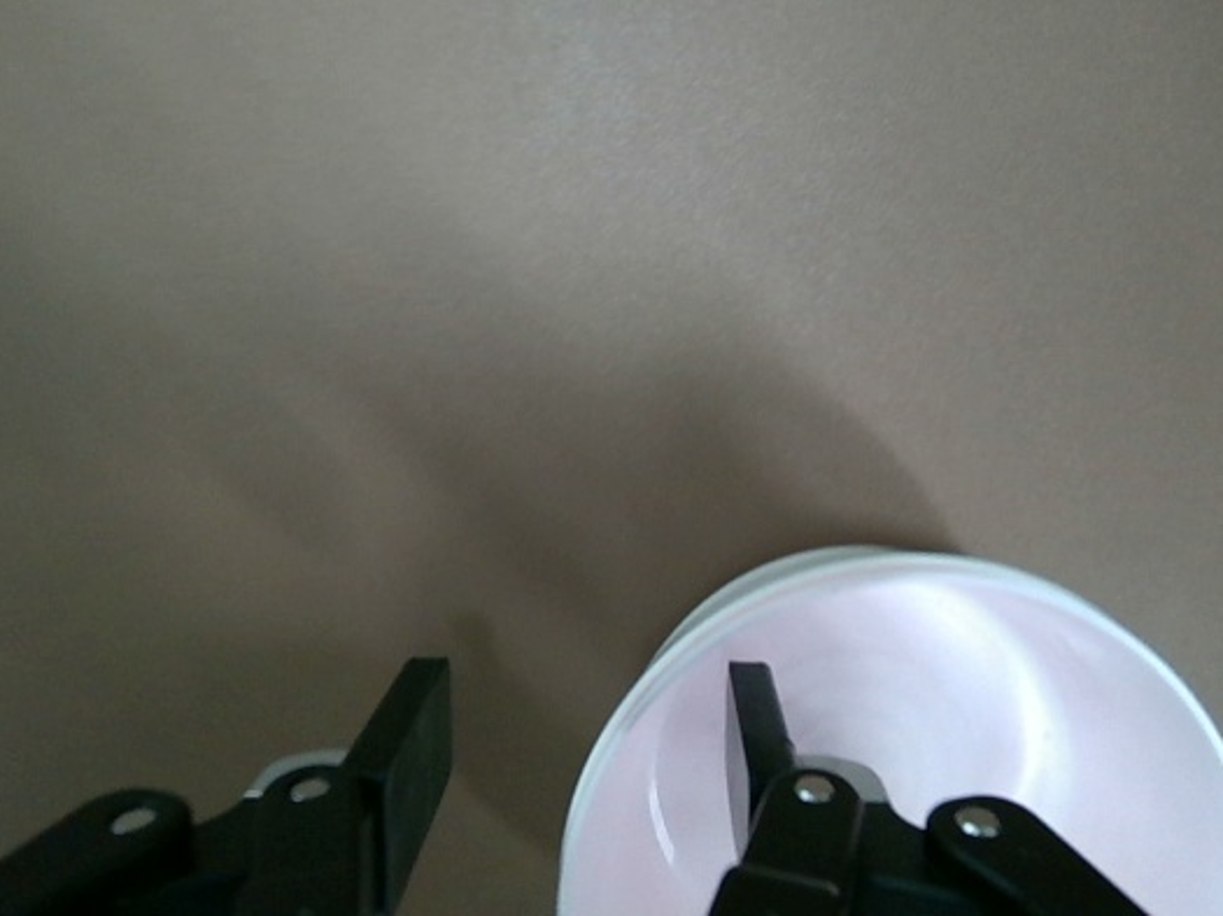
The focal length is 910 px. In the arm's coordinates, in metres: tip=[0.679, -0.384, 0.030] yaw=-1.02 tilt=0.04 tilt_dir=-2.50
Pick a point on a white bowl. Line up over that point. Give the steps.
White bowl: pixel (965, 677)
Going straight down, the gripper lands at: (596, 622)
Gap right in the picture ≈ 0.080 m
Gap up in the picture ≈ -0.011 m
Picture right, in the arm's axes = (cos(yaw), sin(yaw)) = (cos(-1.02), sin(-1.02)) = (0.523, -0.852)
Picture up, in the arm's axes = (-sin(yaw), cos(yaw)) = (0.852, 0.523)
Move = gap right × picture right + gap up × picture up = 0.080 × (0.523, -0.852) + (-0.011) × (0.852, 0.523) = (0.032, -0.074) m
Target = tip + move = (0.679, -0.384) + (0.032, -0.074) = (0.711, -0.458) m
Distance to move = √(0.032² + (-0.074)²) = 0.081 m
Lined up already (within 0.02 m)? 0.081 ≥ 0.02, so no
